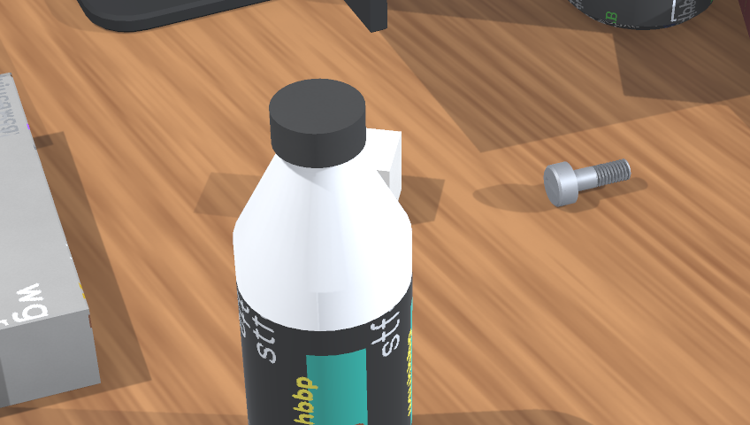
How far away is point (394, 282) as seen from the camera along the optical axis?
0.539m

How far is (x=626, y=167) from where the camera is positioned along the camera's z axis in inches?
29.36

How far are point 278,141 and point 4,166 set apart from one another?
0.229 m

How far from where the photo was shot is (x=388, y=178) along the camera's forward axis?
2.354 ft

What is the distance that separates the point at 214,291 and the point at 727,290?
216 millimetres

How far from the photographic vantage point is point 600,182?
2.443 feet

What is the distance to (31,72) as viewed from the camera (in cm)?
83.6

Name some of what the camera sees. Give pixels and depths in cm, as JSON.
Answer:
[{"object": "bottle", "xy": [324, 272], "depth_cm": 52.4}]

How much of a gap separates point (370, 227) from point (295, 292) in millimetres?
31

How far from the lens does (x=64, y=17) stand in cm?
87.6

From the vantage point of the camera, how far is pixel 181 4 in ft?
2.839

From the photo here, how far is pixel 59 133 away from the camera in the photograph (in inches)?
31.28

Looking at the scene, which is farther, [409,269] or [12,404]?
[12,404]

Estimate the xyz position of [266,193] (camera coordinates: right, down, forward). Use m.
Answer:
(-0.034, -0.006, 0.529)

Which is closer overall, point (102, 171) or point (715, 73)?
point (102, 171)

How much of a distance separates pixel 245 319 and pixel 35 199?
0.559 feet

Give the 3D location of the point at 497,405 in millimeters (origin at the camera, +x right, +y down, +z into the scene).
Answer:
(48, 75, 649)

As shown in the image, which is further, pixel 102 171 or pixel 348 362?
pixel 102 171
